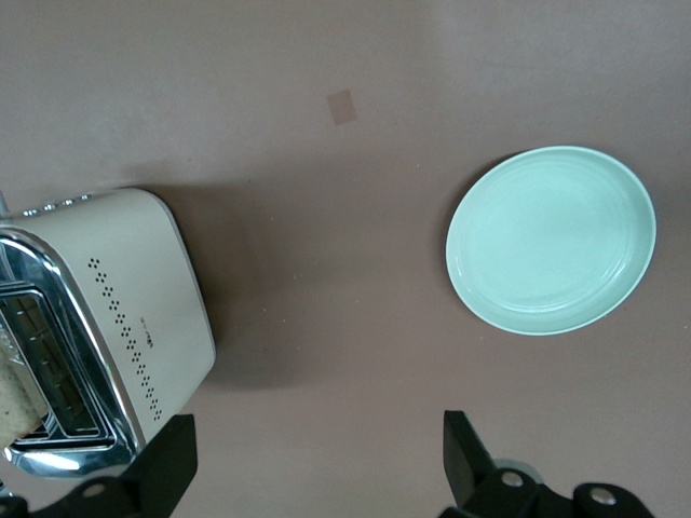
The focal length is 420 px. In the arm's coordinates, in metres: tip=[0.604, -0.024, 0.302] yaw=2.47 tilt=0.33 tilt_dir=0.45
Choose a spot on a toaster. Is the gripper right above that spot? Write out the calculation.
Toaster: pixel (104, 323)
Where the gripper would land: (380, 214)
Gap right in the picture ≈ -0.217 m
Gap up in the picture ≈ -0.052 m
Picture right, in the arm's axes = (cos(yaw), sin(yaw)) = (cos(2.47), sin(2.47)) = (-0.783, 0.622)
Picture up, in the arm's axes = (-sin(yaw), cos(yaw)) = (-0.622, -0.783)
Move = gap right × picture right + gap up × picture up = -0.217 × (-0.783, 0.622) + (-0.052) × (-0.622, -0.783) = (0.202, -0.094) m
Goal = tip + move = (0.604, -0.024) + (0.202, -0.094) = (0.806, -0.118) m
Distance to move = √(0.202² + (-0.094)²) = 0.223 m
Lined up (within 0.02 m)? 0.223 ≥ 0.02, so no
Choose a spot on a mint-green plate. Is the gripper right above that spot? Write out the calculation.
Mint-green plate: pixel (551, 242)
Where the gripper would land: (380, 214)
Gap right in the picture ≈ 0.177 m
Gap up in the picture ≈ -0.024 m
Picture right, in the arm's axes = (cos(yaw), sin(yaw)) = (cos(2.47), sin(2.47)) = (-0.783, 0.622)
Picture up, in the arm's axes = (-sin(yaw), cos(yaw)) = (-0.622, -0.783)
Move = gap right × picture right + gap up × picture up = 0.177 × (-0.783, 0.622) + (-0.024) × (-0.622, -0.783) = (-0.124, 0.129) m
Goal = tip + move = (0.604, -0.024) + (-0.124, 0.129) = (0.480, 0.105) m
Distance to move = √((-0.124)² + 0.129²) = 0.179 m
Lined up (within 0.02 m)? 0.179 ≥ 0.02, so no
